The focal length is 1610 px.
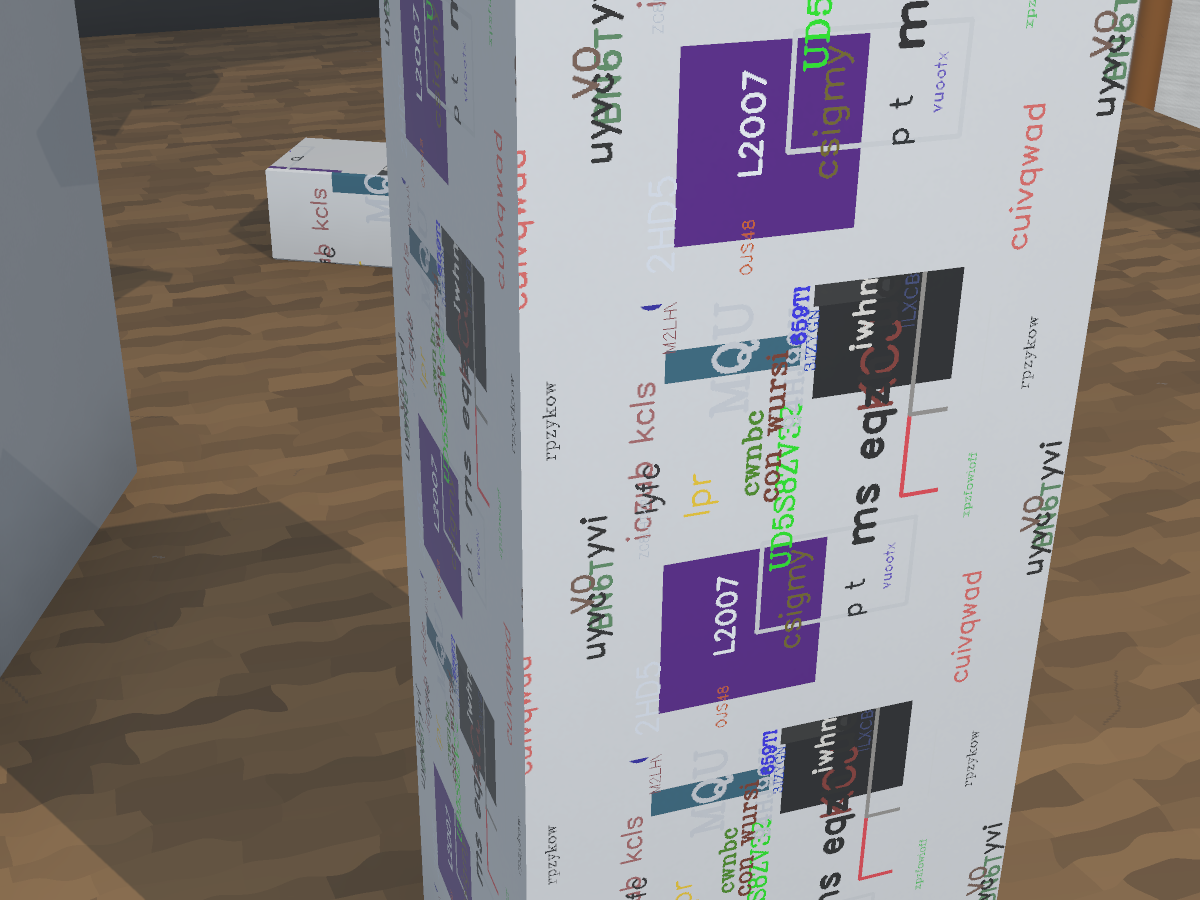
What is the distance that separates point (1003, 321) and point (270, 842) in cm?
19.7

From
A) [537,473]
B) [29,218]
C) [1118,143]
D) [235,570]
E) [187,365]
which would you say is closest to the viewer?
[537,473]

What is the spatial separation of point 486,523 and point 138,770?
0.577ft

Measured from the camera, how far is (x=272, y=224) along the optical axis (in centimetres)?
61.8

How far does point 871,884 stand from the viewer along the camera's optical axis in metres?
0.231

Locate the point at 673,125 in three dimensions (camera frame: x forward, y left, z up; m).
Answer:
(0.170, -0.008, 0.034)

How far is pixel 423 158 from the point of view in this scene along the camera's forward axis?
8.08 inches

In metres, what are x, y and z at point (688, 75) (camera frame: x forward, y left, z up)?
(0.168, -0.009, 0.039)

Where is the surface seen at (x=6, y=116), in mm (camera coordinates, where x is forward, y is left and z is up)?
(367, 135, 76)

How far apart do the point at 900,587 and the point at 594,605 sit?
0.042 metres

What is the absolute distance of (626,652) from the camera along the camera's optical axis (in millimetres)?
198

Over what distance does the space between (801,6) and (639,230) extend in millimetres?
29

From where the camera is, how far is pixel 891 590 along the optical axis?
20.8 centimetres

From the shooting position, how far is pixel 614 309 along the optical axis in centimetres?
17.7

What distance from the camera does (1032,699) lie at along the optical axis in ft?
1.215

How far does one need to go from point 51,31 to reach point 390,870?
8.63 inches

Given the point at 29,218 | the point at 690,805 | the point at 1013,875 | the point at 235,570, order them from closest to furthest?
the point at 690,805
the point at 1013,875
the point at 29,218
the point at 235,570

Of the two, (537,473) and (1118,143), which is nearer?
(537,473)

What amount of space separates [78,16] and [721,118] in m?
0.877

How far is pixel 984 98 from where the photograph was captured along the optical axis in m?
0.181

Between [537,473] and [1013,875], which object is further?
[1013,875]

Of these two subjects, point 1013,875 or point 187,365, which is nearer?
point 1013,875

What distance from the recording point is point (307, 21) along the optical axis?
100.6cm
